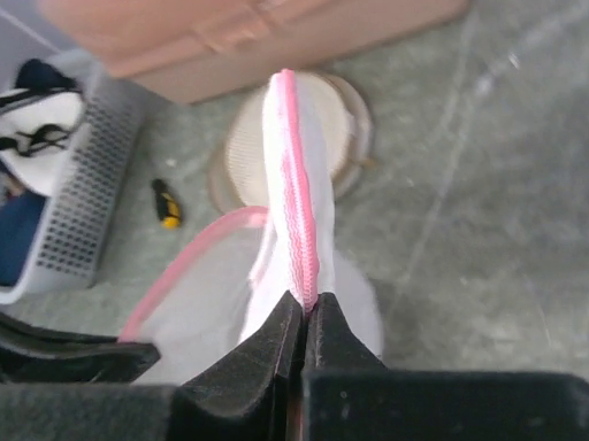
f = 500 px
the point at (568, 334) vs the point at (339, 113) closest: The point at (568, 334).
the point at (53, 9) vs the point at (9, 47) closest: The point at (53, 9).
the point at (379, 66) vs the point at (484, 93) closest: The point at (484, 93).
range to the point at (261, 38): 50.7 cm.
